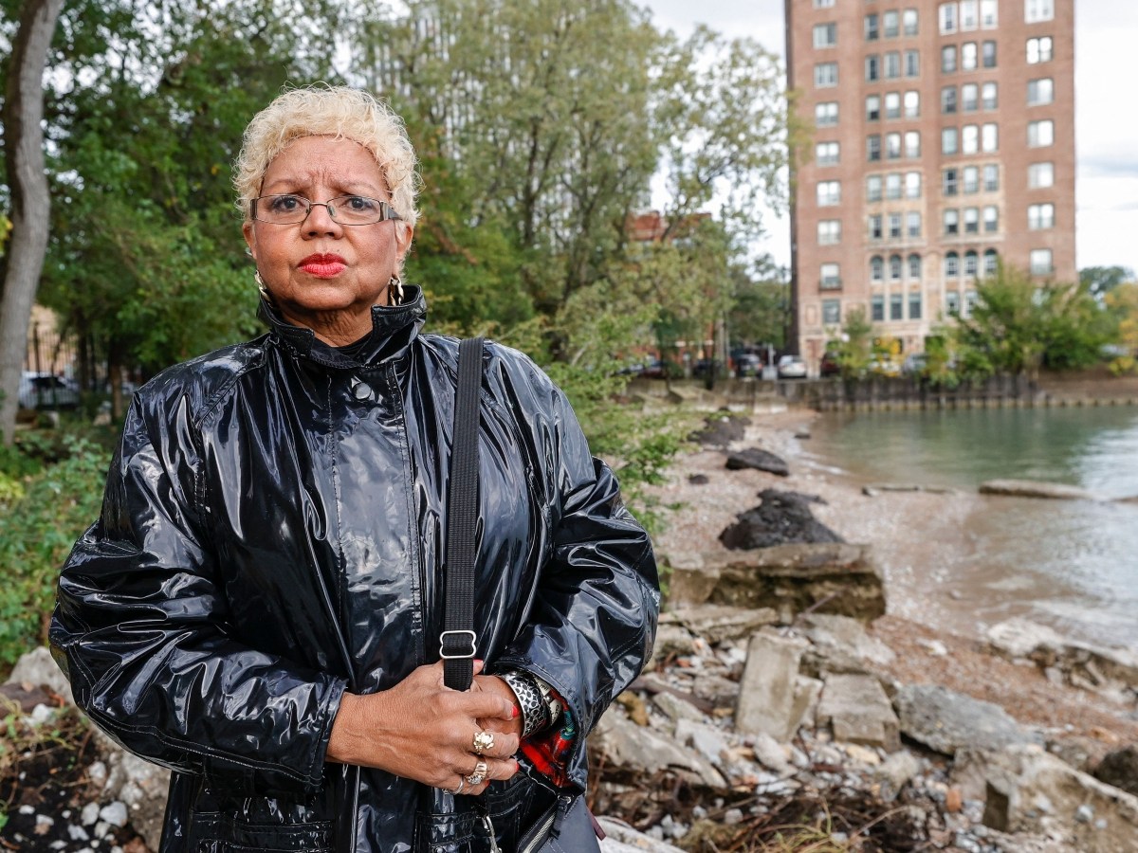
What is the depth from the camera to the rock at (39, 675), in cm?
399.6
